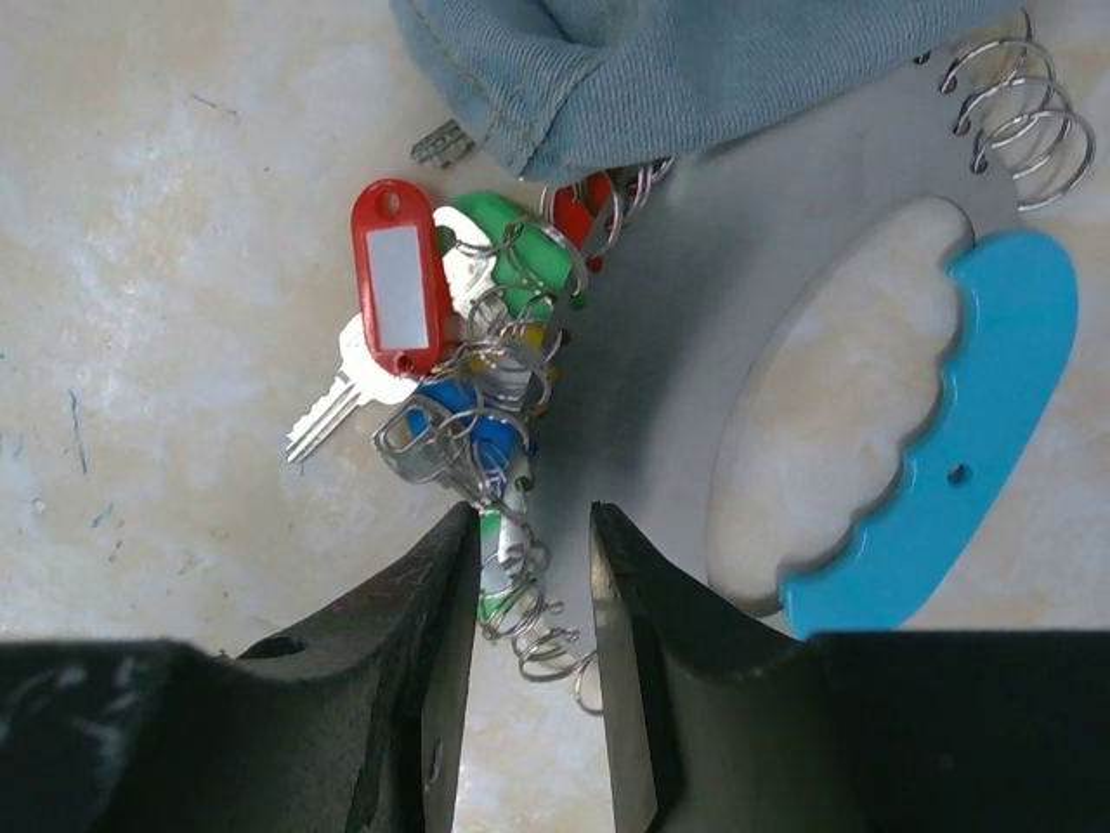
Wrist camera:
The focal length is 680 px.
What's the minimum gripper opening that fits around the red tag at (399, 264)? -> 2.2 cm
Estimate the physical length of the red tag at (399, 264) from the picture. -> 4.8 cm
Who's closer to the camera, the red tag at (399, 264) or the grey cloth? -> The grey cloth
